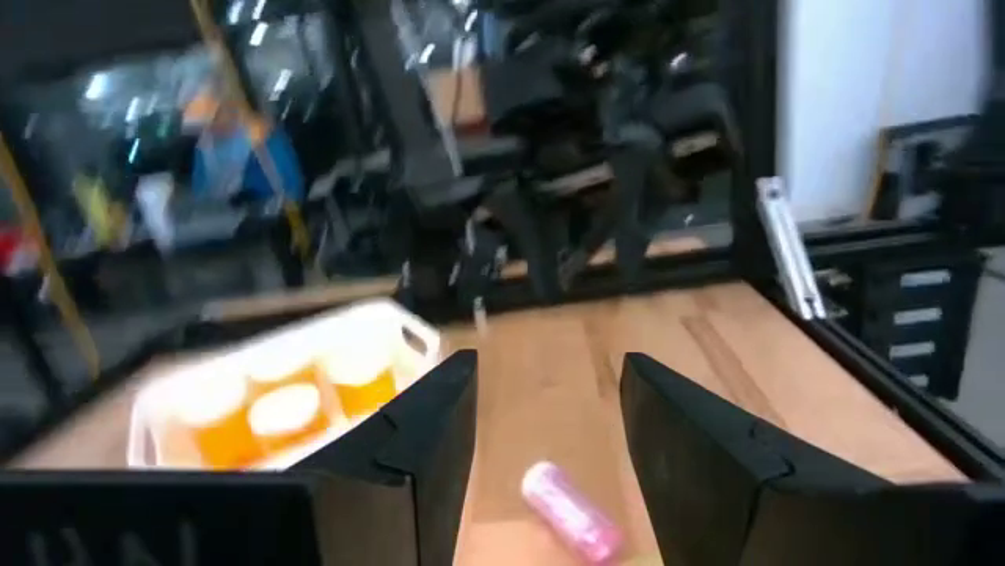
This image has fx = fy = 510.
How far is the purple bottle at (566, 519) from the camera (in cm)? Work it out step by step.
Real span ~ 2.6 cm
Endpoints: (554, 532), (588, 499)
Apparent span = sqrt((588 - 554)**2 + (532 - 499)**2) = 47 px
Depth = focal length * real span / apparent span = 510 * 2.6 / 47 = 28.2 cm
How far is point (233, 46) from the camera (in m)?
2.287
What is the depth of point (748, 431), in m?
0.070
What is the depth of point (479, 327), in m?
0.572
